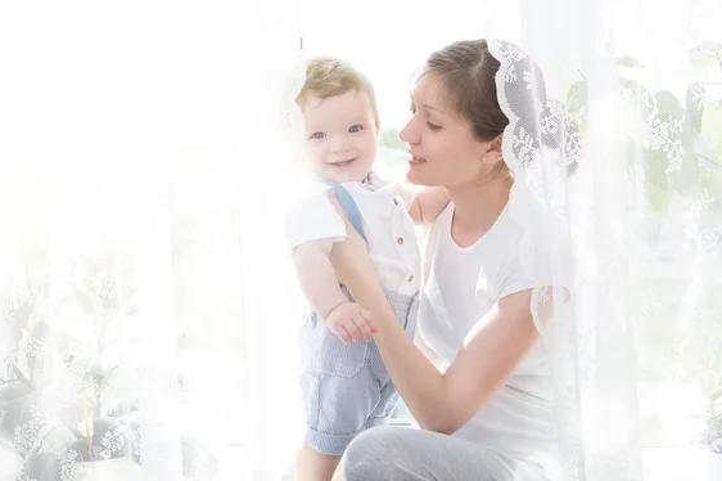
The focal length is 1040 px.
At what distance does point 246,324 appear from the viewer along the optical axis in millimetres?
1956

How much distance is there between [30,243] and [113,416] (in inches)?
13.9

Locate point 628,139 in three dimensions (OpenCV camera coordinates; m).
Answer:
(0.39, -0.15, 1.51)

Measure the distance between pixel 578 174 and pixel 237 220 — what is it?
69 centimetres

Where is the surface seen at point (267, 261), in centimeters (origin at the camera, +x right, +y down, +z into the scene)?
(-17, 4, 193)

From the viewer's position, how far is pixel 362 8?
7.05ft

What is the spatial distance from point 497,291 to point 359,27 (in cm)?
73

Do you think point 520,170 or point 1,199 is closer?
point 520,170

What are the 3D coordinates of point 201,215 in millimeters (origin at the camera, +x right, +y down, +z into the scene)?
(-295, -46, 1915)

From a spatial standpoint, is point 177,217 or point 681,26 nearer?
point 681,26

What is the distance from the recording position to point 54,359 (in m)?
1.92

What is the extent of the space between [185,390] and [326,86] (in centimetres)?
62

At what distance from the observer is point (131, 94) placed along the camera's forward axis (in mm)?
1853

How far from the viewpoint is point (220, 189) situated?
6.29 feet

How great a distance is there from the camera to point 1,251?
75.9 inches

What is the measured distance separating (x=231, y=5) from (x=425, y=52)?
49 centimetres

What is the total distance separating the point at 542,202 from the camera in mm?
1506

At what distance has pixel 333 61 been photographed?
1.80 meters

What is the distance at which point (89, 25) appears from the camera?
1.86 m

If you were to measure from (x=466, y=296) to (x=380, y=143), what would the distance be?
27.0 inches

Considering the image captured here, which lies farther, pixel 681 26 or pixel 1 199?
pixel 1 199
